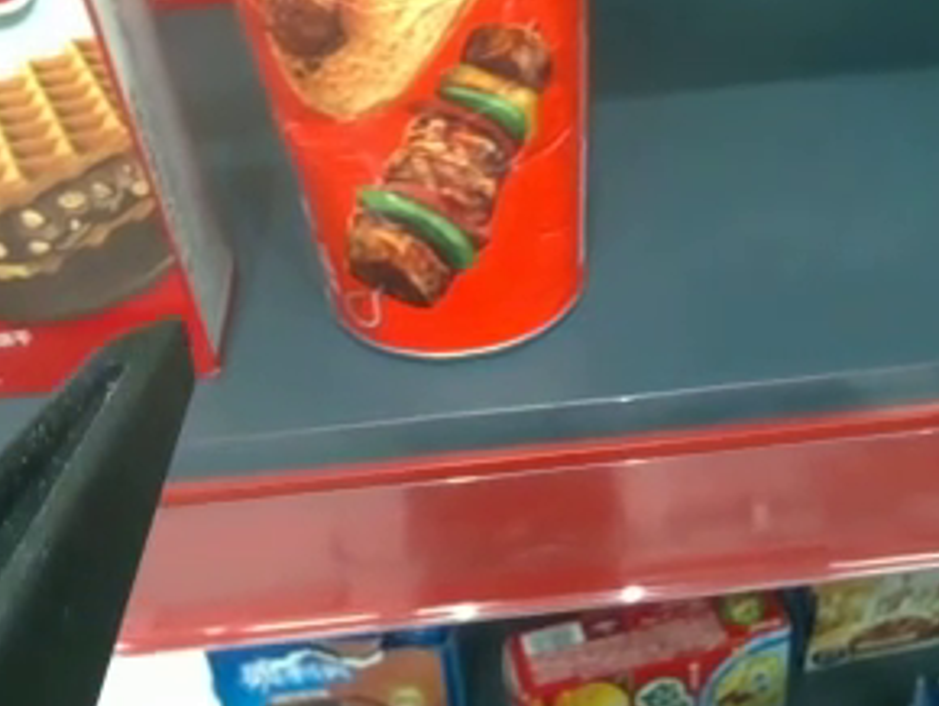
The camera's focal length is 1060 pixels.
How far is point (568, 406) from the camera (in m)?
0.232
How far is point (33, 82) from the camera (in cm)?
19.7
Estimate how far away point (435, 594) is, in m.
0.237
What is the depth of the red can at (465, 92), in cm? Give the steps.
True span ≈ 6.5 cm
Endpoints: (270, 92), (584, 92)
Apparent span = 584 - 270 = 314 px
Depth = focal length · true span / apparent span = 1060 · 6.5 / 314 = 21.9 cm
